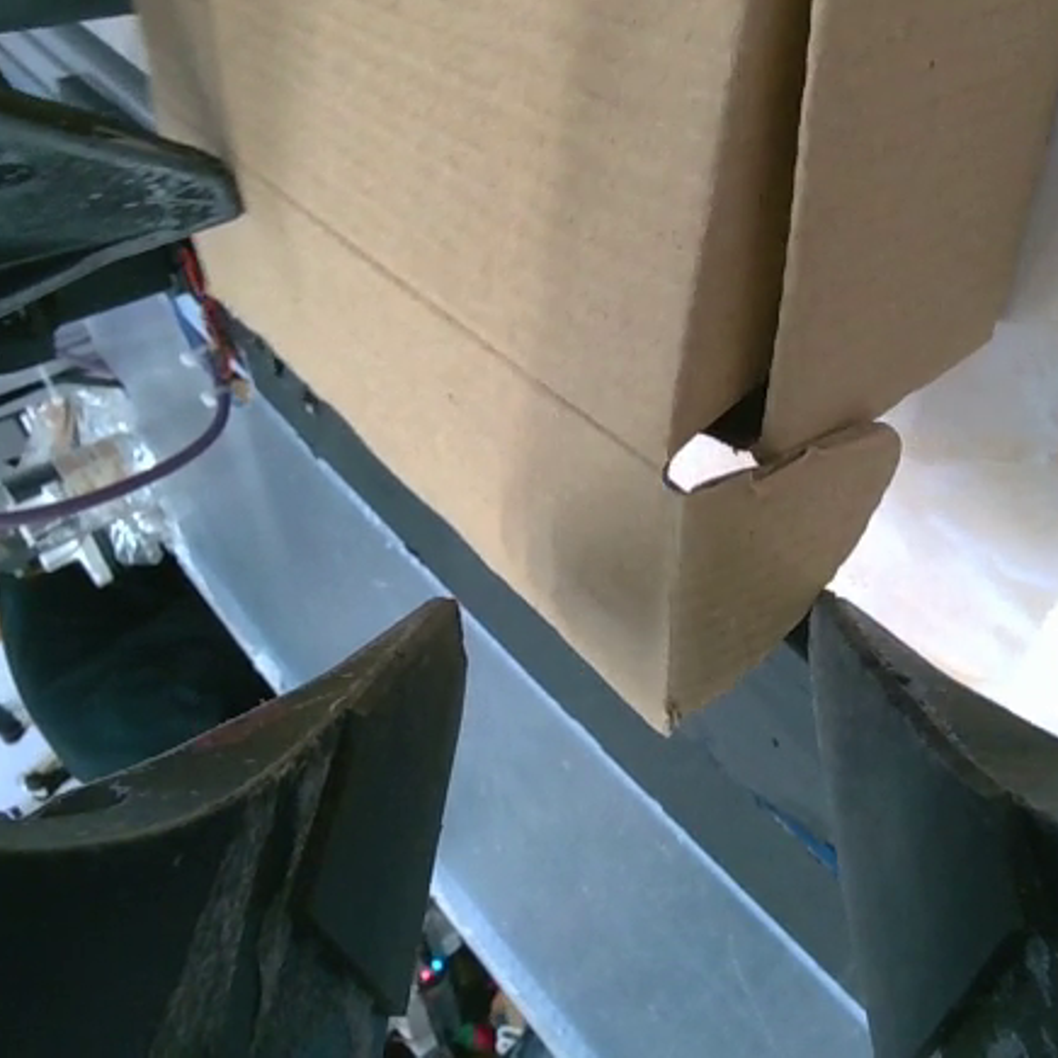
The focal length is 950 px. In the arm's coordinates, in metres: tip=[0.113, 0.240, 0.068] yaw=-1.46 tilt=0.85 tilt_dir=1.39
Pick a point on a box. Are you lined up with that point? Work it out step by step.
Box: pixel (617, 173)
Where the gripper would land if lowered straight down: (638, 612)
Offset right in the image ≈ 0.002 m
Offset up in the image ≈ 0.071 m
Image right, in the arm's axes = (cos(yaw), sin(yaw)) = (cos(-1.46), sin(-1.46)) = (0.111, -0.994)
Image up, in the arm's axes = (-sin(yaw), cos(yaw)) = (0.994, 0.111)
Move = offset right * image right + offset up * image up = 0.002 * (0.111, -0.994) + 0.071 * (0.994, 0.111) = (0.071, 0.006) m
Target = tip + move = (0.113, 0.240) + (0.071, 0.006) = (0.184, 0.246) m
Length of the move = sqrt(0.071^2 + 0.006^2) = 0.071 m
Lined up (within 0.02 m)? 0.071 >= 0.02, so no
